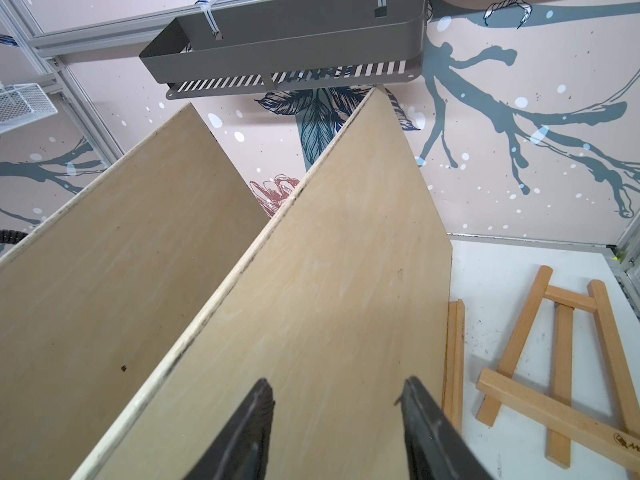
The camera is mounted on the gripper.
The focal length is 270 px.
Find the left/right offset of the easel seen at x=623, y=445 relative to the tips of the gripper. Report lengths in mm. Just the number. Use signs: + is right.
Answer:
297
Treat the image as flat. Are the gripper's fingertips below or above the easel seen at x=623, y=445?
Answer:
above
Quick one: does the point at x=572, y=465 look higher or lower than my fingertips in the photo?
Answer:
lower
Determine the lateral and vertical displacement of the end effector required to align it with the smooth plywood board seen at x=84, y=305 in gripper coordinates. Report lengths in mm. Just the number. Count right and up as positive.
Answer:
[-202, -53]
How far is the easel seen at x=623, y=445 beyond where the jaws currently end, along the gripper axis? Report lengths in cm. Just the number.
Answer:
10.0
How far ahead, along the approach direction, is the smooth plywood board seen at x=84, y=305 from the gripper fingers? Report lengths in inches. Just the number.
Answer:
4.1
